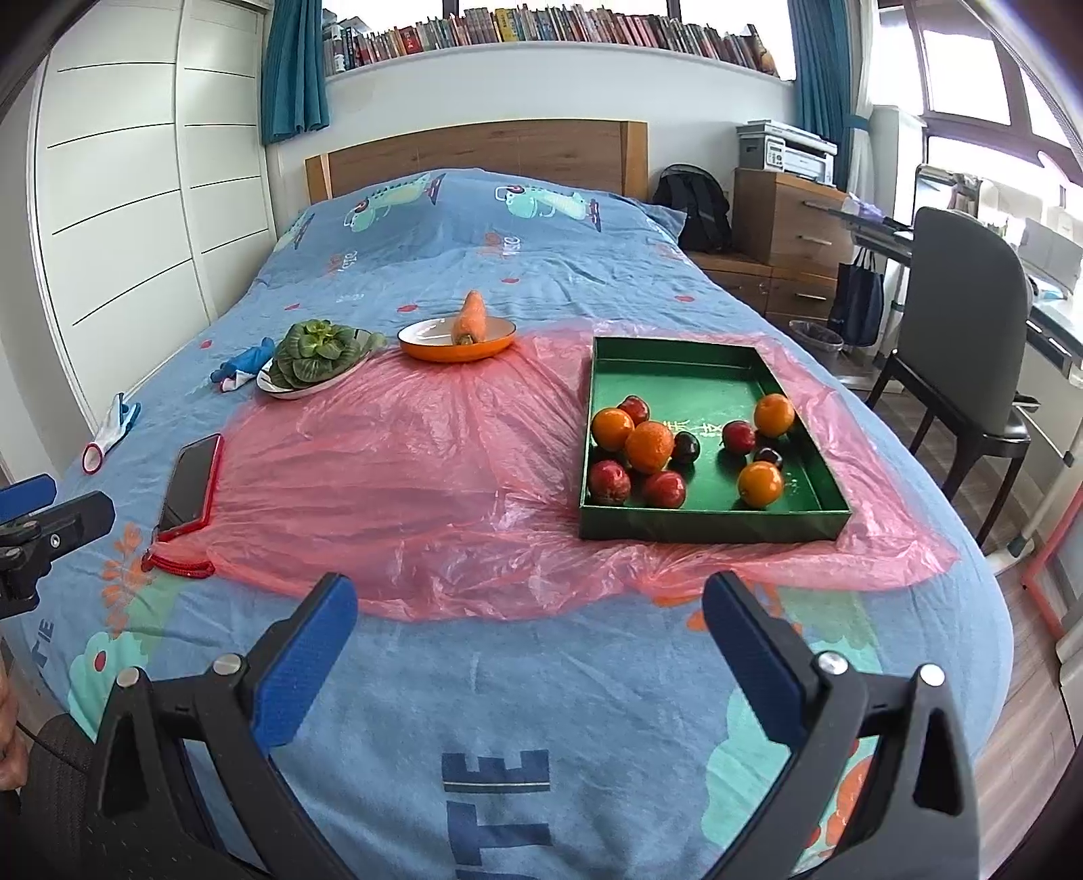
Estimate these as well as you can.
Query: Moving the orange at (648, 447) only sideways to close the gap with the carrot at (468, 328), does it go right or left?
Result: left
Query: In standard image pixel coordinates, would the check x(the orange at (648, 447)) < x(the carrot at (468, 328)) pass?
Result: no
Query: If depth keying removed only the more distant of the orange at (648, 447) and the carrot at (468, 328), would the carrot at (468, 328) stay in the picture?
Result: no
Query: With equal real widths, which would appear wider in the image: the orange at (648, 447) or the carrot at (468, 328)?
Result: the orange
